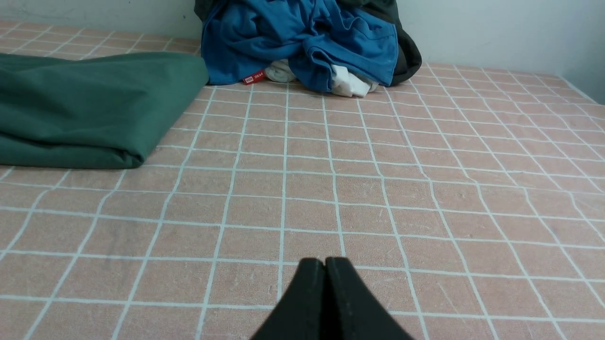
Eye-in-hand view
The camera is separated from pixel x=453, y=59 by 749 millimetres.
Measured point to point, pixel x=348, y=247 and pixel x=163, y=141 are 227 millimetres apart.
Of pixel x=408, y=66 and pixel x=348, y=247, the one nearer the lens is pixel x=348, y=247.
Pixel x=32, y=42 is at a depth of 636 millimetres.
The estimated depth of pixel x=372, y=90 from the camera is 612 millimetres.
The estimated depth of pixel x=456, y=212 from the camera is 401 millimetres.
